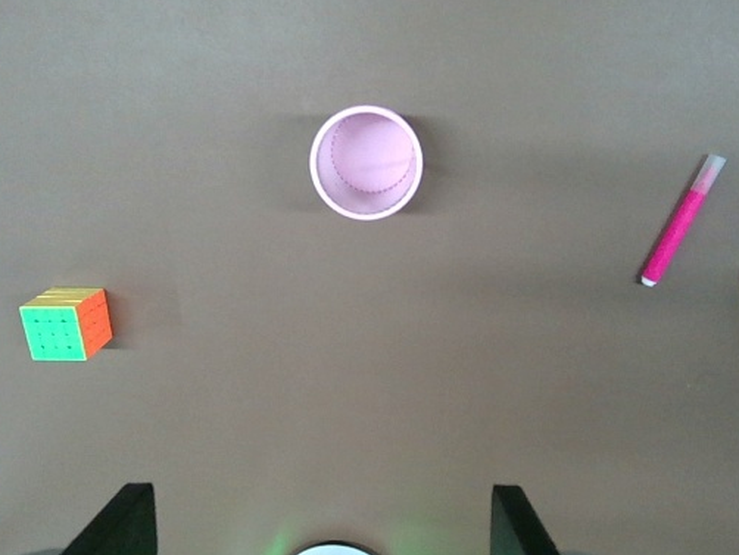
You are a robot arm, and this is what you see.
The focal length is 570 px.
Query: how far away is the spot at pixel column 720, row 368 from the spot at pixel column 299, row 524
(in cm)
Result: ~51.5 centimetres
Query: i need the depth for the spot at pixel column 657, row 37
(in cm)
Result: It's roughly 50.9 centimetres from the lens.
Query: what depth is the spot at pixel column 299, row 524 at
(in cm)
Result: 69.7 centimetres.
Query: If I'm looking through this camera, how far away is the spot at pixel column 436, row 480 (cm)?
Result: Estimated at 66.5 centimetres.
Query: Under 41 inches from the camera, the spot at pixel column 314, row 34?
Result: yes
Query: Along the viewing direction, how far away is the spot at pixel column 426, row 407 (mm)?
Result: Roughly 635 millimetres from the viewpoint.
